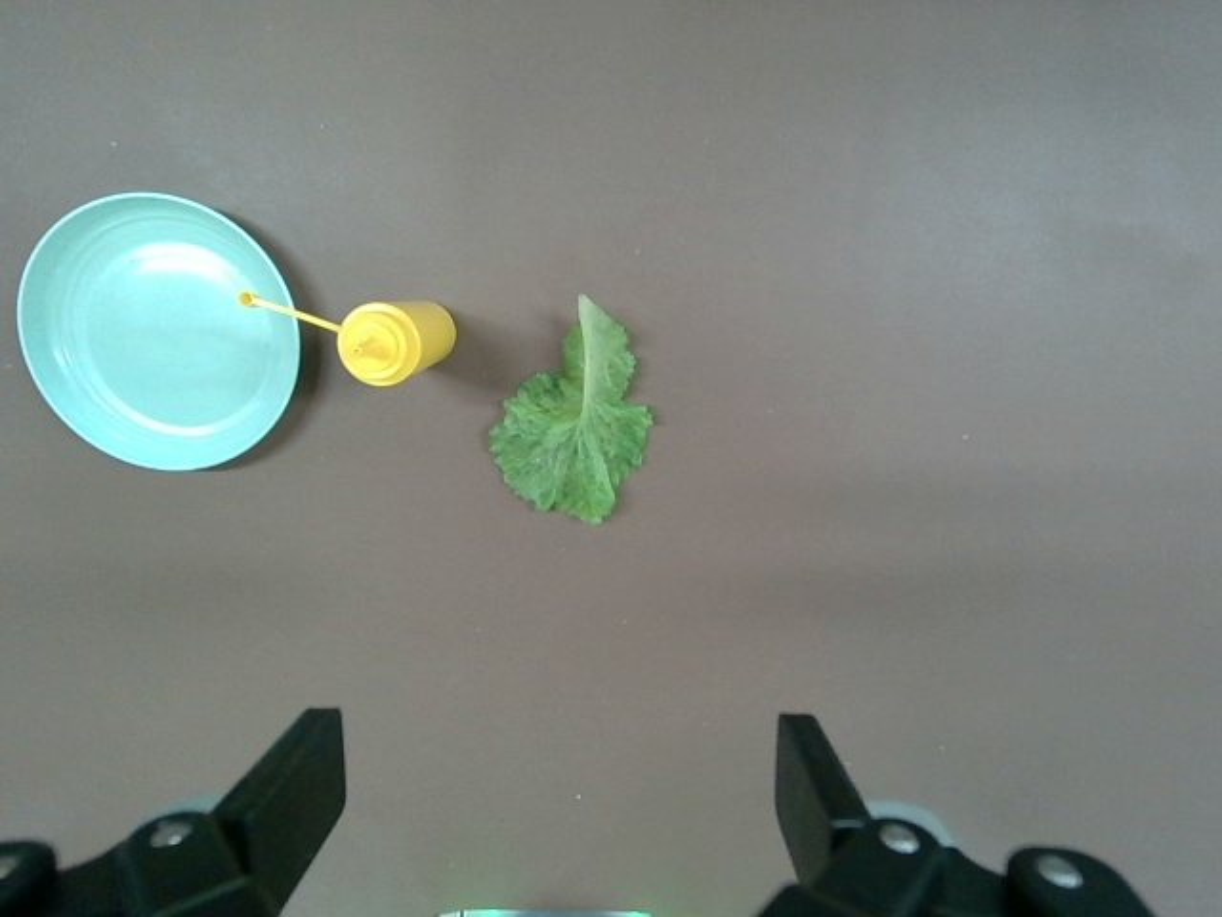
the mint green plate width	19.8 cm
depth of the yellow squeeze bottle	41.8 cm
distance from camera to the ruffled green lettuce leaf	56.3 cm
